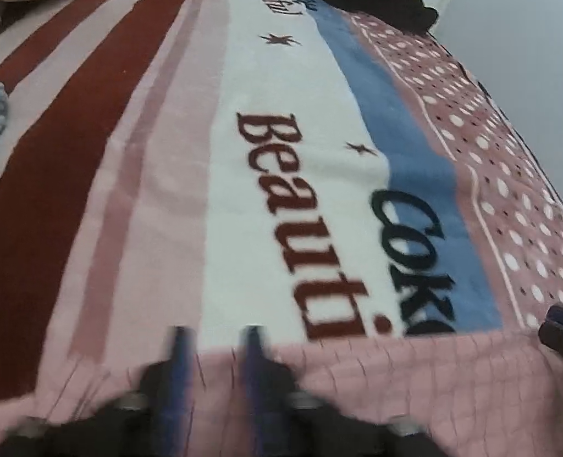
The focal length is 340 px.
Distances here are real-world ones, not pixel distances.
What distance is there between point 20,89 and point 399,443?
14.84 inches

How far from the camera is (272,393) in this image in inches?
3.56

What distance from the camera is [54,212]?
0.167m

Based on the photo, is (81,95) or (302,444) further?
(81,95)

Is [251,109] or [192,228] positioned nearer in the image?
[192,228]

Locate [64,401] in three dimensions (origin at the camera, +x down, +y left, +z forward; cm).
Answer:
(7.1, 8.6, 10.3)

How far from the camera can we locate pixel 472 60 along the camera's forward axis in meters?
1.870

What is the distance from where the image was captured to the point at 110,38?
1.046ft

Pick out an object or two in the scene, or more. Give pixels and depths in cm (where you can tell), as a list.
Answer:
- white wall [550,44]
- pink checked pants [412,407]: 14.8 cm
- bed blanket [275,110]: 28.4 cm

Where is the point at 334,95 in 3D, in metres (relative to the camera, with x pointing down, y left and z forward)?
(-0.136, -0.059, 0.328)

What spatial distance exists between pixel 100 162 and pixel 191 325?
0.129 meters

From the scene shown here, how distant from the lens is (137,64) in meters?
0.289

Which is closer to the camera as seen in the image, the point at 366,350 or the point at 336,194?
the point at 366,350

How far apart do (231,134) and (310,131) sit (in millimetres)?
68

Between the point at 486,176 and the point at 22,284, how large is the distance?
400 millimetres

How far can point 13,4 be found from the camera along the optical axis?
343mm

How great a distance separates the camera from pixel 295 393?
9.0 cm

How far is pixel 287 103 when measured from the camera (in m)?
0.296
